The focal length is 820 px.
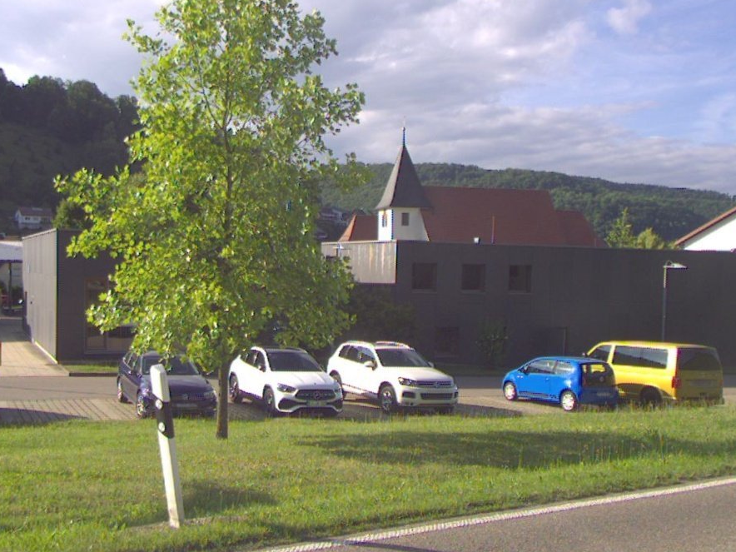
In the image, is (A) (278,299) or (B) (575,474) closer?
(B) (575,474)

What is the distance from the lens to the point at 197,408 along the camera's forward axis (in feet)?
64.2

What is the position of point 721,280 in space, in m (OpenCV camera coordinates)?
(17.57, 0.30, 45.78)

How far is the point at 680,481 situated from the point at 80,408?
47.3 feet

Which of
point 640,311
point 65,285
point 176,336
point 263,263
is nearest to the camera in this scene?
point 176,336

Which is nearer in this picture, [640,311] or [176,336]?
[176,336]

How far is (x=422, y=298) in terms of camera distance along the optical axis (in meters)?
37.3

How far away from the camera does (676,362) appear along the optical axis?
25.2 meters

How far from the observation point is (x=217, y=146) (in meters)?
12.0

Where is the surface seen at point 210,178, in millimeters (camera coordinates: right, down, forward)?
(-2508, -1494, 12883)

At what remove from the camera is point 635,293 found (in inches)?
1698

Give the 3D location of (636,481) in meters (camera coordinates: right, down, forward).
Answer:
(2.37, 1.79, 7.89)

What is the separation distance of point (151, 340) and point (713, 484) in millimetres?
6681

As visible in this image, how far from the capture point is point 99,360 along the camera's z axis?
28659 millimetres

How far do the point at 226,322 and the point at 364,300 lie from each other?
69.6 ft

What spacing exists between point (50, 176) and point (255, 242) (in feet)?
11.0

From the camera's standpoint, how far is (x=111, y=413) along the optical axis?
1741 cm

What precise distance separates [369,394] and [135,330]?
550 inches

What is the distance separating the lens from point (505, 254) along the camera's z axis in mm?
39310

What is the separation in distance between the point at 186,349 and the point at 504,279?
108ft

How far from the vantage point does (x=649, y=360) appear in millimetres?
25500

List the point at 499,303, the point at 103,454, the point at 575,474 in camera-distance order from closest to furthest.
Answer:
the point at 575,474 → the point at 103,454 → the point at 499,303

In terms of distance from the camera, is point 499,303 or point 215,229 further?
point 499,303
